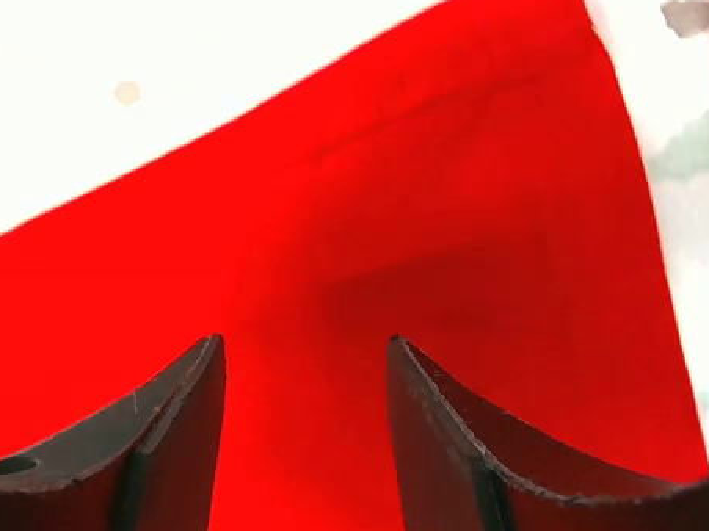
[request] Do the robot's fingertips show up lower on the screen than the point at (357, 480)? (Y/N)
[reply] N.
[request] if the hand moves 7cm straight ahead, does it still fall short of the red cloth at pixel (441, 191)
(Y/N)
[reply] N
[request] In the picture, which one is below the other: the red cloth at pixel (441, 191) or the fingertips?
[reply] In the picture, the fingertips are below the red cloth at pixel (441, 191).
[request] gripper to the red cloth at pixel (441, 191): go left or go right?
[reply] For the red cloth at pixel (441, 191), it's right.
